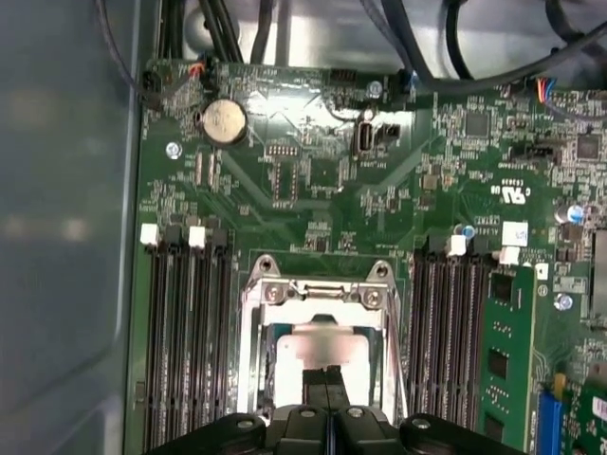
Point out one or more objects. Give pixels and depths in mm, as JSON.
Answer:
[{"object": "thin silver metal cpu cover", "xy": [317, 295], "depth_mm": 175}, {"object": "green circuit board", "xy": [313, 171], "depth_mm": 181}]

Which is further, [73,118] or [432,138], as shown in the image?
[432,138]

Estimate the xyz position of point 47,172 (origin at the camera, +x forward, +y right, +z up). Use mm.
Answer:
(115, -78, 18)

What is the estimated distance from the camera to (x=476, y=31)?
0.199 metres

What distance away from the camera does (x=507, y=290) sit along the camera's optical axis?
0.537 feet

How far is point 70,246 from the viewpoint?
0.130 metres

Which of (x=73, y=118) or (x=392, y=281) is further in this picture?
(x=392, y=281)

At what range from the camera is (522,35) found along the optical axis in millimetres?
200

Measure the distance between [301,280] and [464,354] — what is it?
0.283 feet

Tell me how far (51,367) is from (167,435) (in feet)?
0.249

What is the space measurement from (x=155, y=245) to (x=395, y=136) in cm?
11.9

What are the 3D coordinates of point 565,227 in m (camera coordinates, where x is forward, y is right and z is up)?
(0.184, 0.131, 0.002)

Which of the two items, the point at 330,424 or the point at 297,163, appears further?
the point at 297,163

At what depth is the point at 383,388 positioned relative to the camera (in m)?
0.180

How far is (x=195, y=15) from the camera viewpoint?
0.195m

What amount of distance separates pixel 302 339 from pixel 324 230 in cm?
5.2

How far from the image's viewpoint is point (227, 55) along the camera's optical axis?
0.189m

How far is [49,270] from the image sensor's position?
11.9 cm
